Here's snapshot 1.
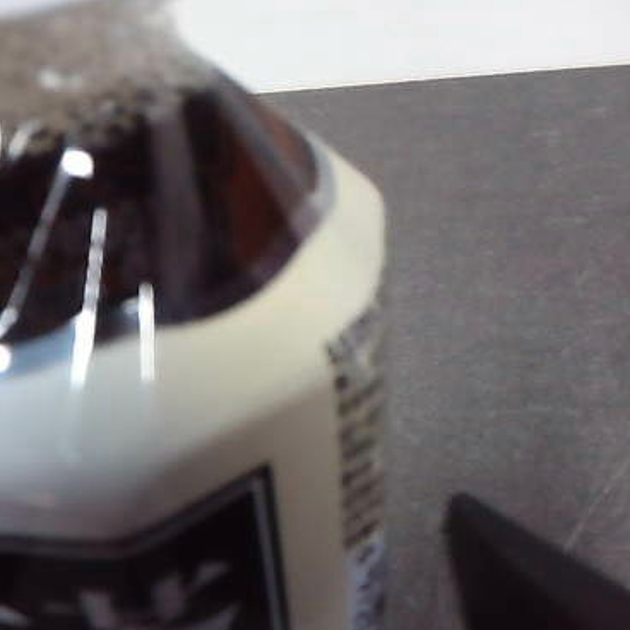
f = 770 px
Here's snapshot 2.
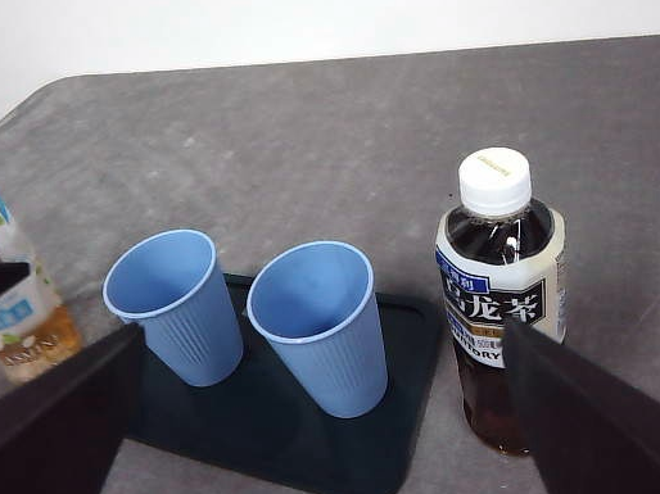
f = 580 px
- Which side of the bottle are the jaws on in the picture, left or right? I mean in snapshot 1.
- right
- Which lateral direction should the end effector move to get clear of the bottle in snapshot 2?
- left
